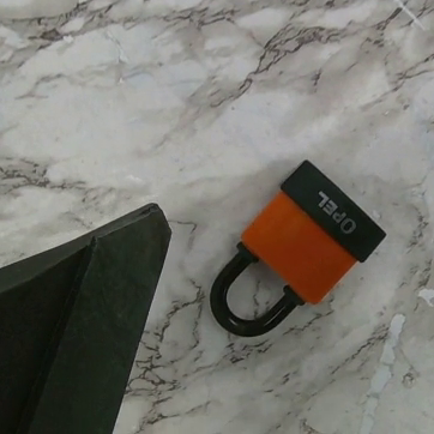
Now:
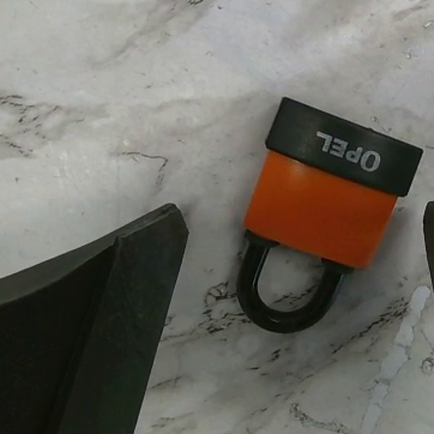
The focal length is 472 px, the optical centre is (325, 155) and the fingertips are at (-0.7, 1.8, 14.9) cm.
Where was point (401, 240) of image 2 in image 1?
[379, 277]
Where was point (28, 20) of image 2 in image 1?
[90, 125]
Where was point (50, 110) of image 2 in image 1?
[106, 191]
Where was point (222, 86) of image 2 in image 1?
[236, 166]
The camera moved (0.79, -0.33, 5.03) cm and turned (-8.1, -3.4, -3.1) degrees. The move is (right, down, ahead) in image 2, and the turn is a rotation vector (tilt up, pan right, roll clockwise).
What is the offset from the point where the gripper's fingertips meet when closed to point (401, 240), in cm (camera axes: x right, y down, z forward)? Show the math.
Match in image 1: (379, 277)
Lens distortion: small
Without the rotation = (379, 277) rotated by (8.1, 3.4, 3.1) degrees = (401, 212)
Parallax in y = 212 − 240 = -28 px
Pixels from centre = 212 − 155 = 57 px
Depth = (focal length × move down − pixels from centre × move ahead) ÷ parallax = (472 × (-0.33) − 57 × 5.03) ÷ (-28) = (-155.76 − 286.71) ÷ (-28) = -442.47 ÷ (-28) = 15.8 cm
Right of the camera = (x − centre x) × depth ÷ focal length = (401 − 325) × 15.8 ÷ 472 = 2.5 cm
Down from the camera = (y − centre y) × depth ÷ focal length = (240 − 155) × 15.8 ÷ 472 = 2.8 cm
From the fingertips = (right, down, depth) − fingertips = (2.5, 2.8, 15.8) − (-0.7, 1.8, 14.9) = (3.2, 1.0, 0.9) cm
Between the fingers? maybe
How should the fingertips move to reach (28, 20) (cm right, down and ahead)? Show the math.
Match in image 1: (90, 125)
Lens distortion: small
Without the rotation = (90, 125) rotated by (8.1, 3.4, 3.1) degrees = (123, 47)
Parallax in x = 123 − 28 = 95 px
Pixels from centre = 123 − 325 = -202 px
Depth = (focal length × move right − pixels from centre × move ahead) ÷ parallax = (472 × 0.79 − (-202) × 5.03) ÷ 95 = (372.88 − (-1016.06)) ÷ 95 = 1388.94 ÷ 95 = 14.6 cm
Right of the camera = (x − centre x) × depth ÷ focal length = (28 − 325) × 14.6 ÷ 472 = -9.2 cm
Down from the camera = (y − centre y) × depth ÷ focal length = (20 − 155) × 14.6 ÷ 472 = -4.2 cm
From the fingertips = (right, down, depth) − fingertips = (-9.2, -4.2, 14.6) − (-0.7, 1.8, 14.9) = (-8.5, -6.0, -0.3) cm
Between the fingers? no
